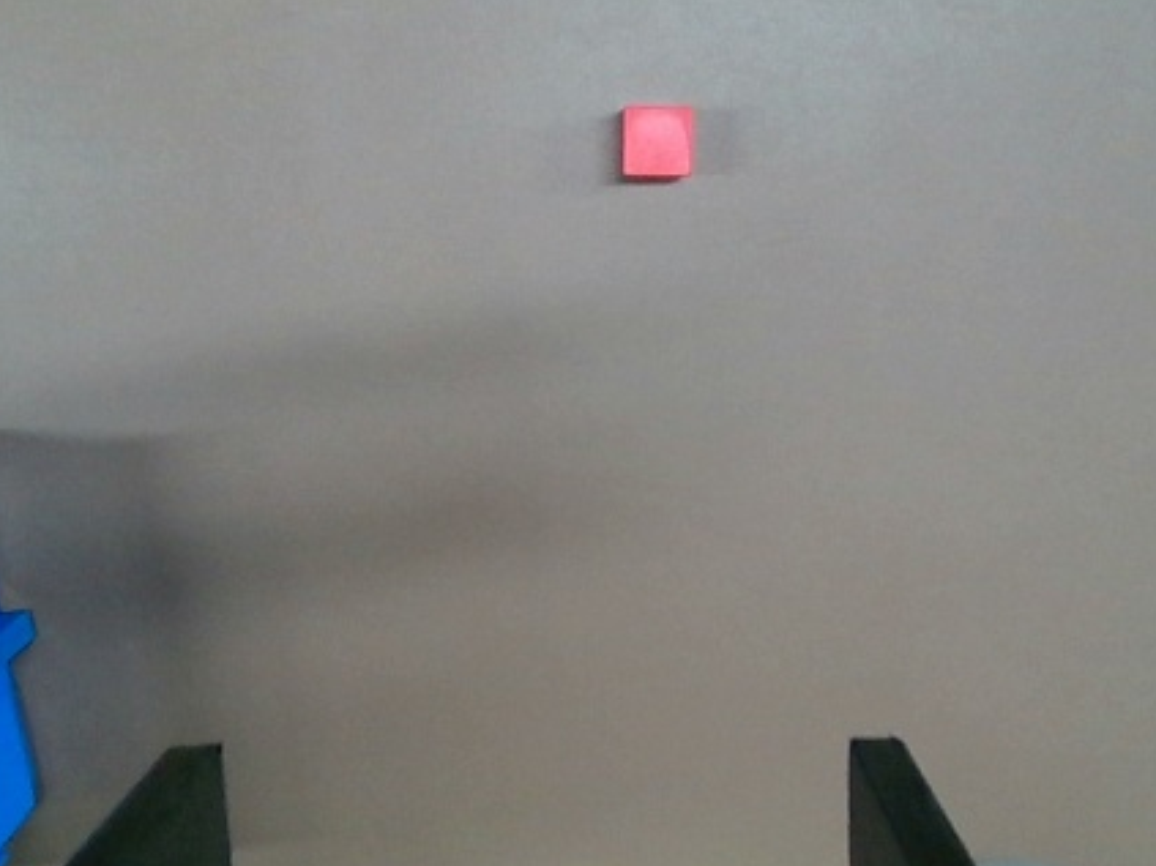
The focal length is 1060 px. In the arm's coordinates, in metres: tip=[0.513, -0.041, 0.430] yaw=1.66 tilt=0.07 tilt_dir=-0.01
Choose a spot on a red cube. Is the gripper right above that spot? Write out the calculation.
Red cube: pixel (659, 143)
Spot straight below the gripper: (588, 337)
Gap right in the image: about 0.039 m
Gap up in the image: about 0.105 m
Image right, in the arm's axes = (cos(yaw), sin(yaw)) = (cos(1.66), sin(1.66)) = (-0.089, 0.996)
Image up, in the arm's axes = (-sin(yaw), cos(yaw)) = (-0.996, -0.089)
Move = gap right * image right + gap up * image up = 0.039 * (-0.089, 0.996) + 0.105 * (-0.996, -0.089) = (-0.108, 0.029) m
New position = tip + move = (0.513, -0.041) + (-0.108, 0.029) = (0.405, -0.012) m
Length of the move = sqrt((-0.108)^2 + 0.029^2) = 0.112 m
Lined up (within 0.02 m)? 0.112 >= 0.02, so no
